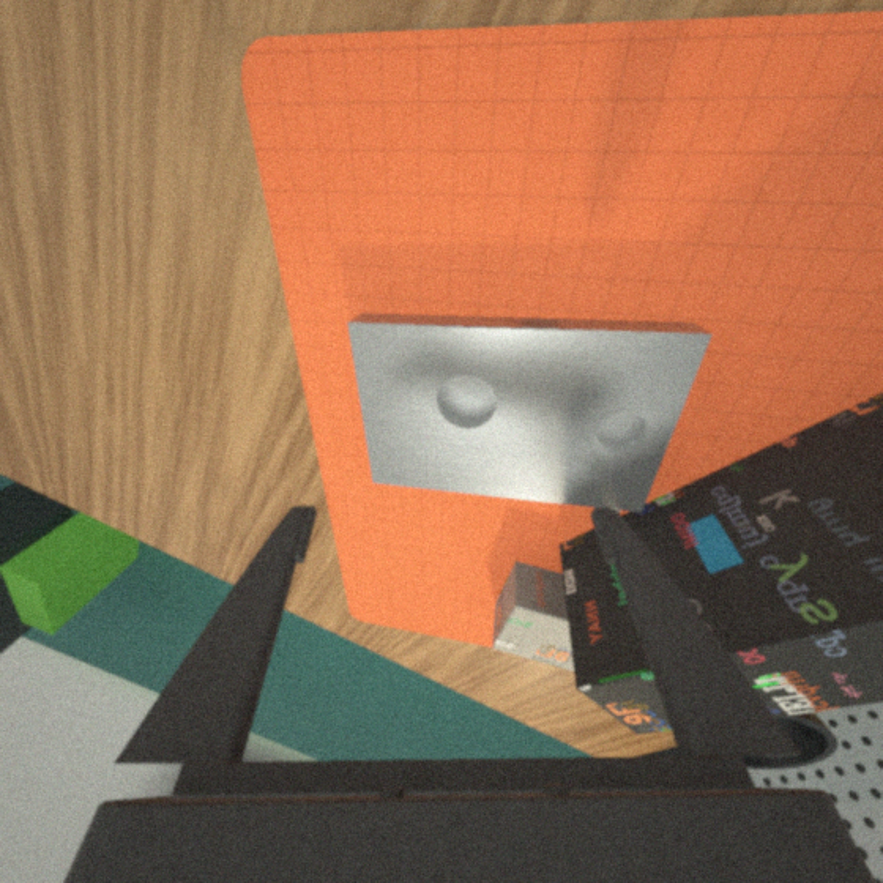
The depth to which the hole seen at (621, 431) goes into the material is 0.5 centimetres.
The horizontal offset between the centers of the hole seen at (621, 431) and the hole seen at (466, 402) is 7.4 centimetres.
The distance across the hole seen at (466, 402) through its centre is 2.9 centimetres.
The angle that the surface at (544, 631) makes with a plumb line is 90 deg.
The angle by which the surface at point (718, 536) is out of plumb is 0 deg.
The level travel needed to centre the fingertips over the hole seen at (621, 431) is 7.1 centimetres.
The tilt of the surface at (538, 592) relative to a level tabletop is 90 deg.
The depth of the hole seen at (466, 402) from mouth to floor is 1.0 centimetres.
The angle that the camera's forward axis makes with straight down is 35 deg.
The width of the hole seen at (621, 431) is 2.1 centimetres.
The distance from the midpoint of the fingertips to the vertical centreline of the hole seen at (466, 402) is 2.1 centimetres.
